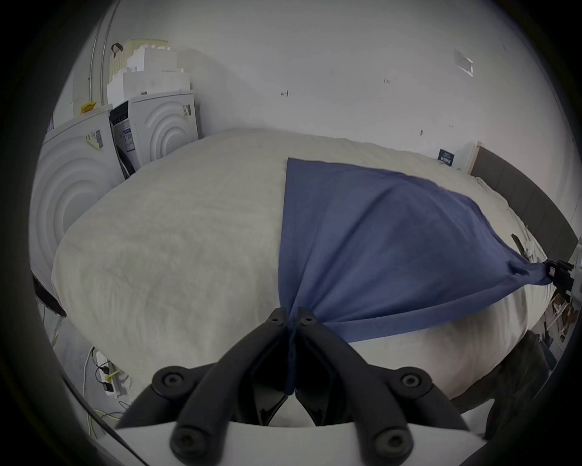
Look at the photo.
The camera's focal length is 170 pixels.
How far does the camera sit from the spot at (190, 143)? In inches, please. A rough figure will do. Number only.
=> 28
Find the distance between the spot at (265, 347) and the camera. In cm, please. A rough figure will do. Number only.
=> 7
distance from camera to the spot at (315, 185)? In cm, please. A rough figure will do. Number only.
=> 34
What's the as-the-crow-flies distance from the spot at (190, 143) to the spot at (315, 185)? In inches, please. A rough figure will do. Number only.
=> 30
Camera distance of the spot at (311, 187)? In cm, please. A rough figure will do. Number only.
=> 33
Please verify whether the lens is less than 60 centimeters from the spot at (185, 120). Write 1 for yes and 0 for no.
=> 0
